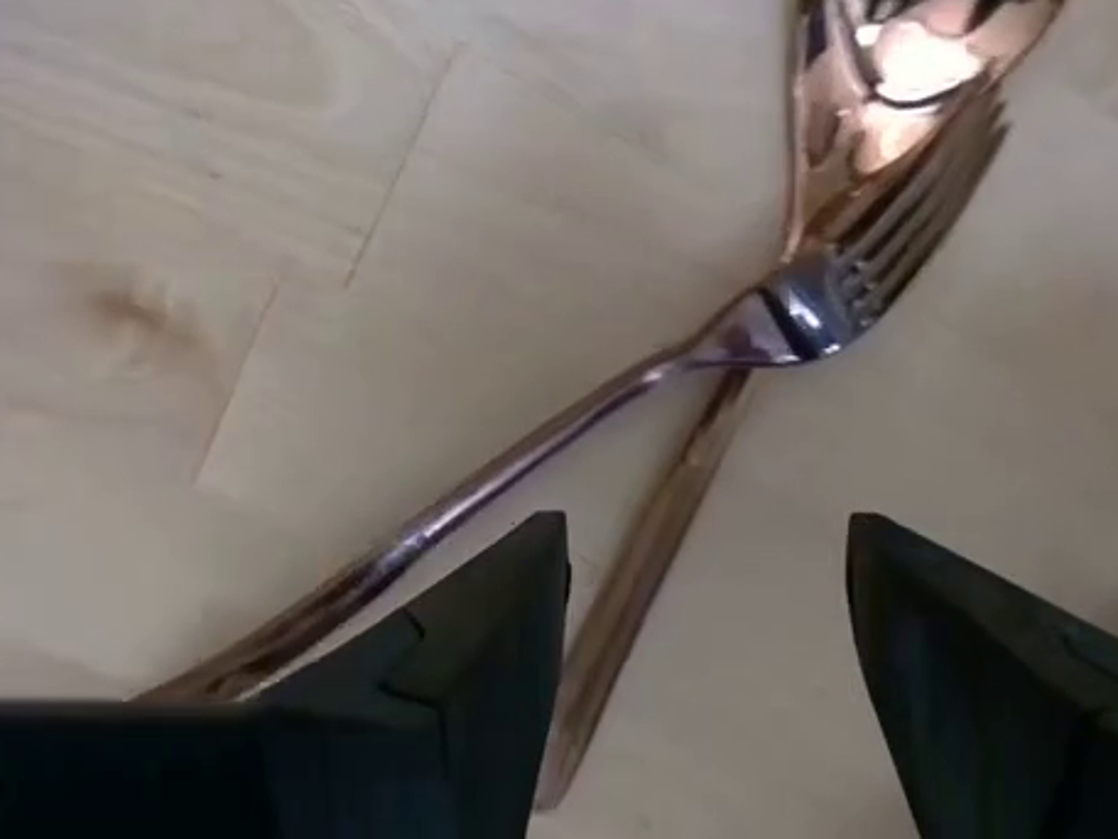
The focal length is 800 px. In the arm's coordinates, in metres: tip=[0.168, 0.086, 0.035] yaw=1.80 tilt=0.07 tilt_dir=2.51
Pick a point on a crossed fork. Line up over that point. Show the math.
Crossed fork: pixel (768, 327)
Going straight down, the gripper lands at: (677, 426)
Gap right in the image: about 0.016 m
Gap up in the image: about 0.019 m
Image right, in the arm's axes = (cos(yaw), sin(yaw)) = (cos(1.80), sin(1.80)) = (-0.227, 0.974)
Image up, in the arm's axes = (-sin(yaw), cos(yaw)) = (-0.974, -0.227)
Move = gap right * image right + gap up * image up = 0.016 * (-0.227, 0.974) + 0.019 * (-0.974, -0.227) = (-0.022, 0.011) m
Target = tip + move = (0.168, 0.086) + (-0.022, 0.011) = (0.146, 0.097) m
Distance to move = sqrt((-0.022)^2 + 0.011^2) = 0.025 m
Already lined up (within 0.02 m)? 0.025 >= 0.02, so no
